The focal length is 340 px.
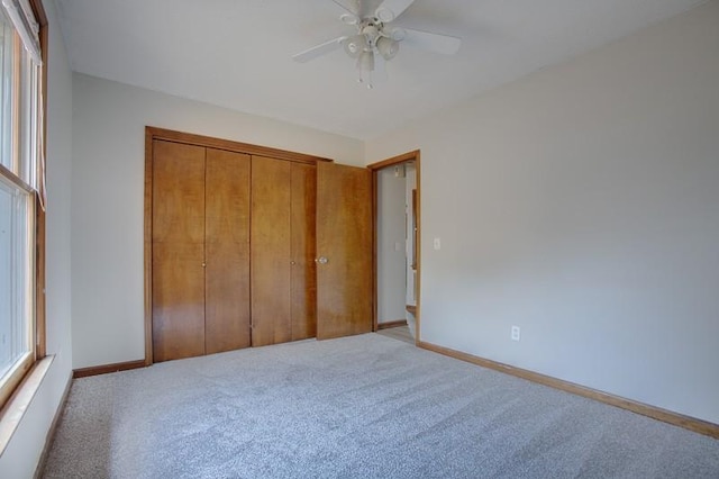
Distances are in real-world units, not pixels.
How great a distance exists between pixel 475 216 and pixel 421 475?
224cm

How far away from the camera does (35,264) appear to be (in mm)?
1691

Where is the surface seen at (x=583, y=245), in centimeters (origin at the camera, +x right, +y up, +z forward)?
(161, -4, 247)

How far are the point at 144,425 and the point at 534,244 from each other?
2.95m

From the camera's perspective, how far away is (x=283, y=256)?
12.7ft

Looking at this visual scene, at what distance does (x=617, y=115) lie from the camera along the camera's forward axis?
2318 millimetres

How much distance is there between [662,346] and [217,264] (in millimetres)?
3560

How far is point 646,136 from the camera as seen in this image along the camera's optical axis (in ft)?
7.20

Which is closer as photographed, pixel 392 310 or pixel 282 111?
pixel 282 111

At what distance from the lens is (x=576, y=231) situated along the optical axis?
251 centimetres

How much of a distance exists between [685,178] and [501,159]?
123 centimetres

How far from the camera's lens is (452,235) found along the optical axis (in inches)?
135

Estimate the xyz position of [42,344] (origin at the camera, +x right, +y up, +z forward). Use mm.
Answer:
(-1619, -536, 1756)

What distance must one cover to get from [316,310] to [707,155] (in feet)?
11.5

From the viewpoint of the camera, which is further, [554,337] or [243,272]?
[243,272]

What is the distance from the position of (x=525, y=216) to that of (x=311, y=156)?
2434 mm

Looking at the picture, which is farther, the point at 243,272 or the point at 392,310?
the point at 392,310

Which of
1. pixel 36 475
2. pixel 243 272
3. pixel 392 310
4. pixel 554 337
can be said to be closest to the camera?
pixel 36 475

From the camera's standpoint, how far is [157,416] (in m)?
2.11

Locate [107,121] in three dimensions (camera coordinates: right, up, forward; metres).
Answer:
(-2.14, 1.00, 2.92)

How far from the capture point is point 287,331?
3.86 m

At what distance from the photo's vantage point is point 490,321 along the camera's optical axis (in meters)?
3.06

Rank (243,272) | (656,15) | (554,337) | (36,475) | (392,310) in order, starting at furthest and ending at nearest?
(392,310)
(243,272)
(554,337)
(656,15)
(36,475)
